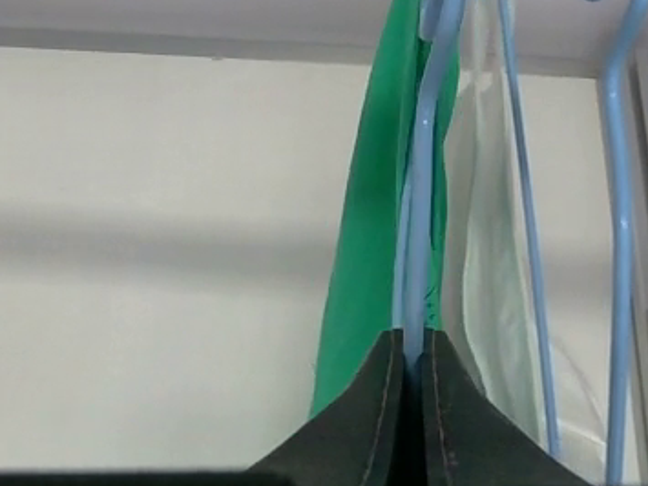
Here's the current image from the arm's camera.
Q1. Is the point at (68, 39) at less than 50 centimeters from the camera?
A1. no

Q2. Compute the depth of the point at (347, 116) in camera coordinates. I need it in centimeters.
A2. 63.6 centimeters

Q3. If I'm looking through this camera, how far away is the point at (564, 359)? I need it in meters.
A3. 0.536 meters

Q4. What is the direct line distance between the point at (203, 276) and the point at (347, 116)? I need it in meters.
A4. 0.189 meters

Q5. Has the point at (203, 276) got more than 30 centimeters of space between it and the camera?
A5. yes

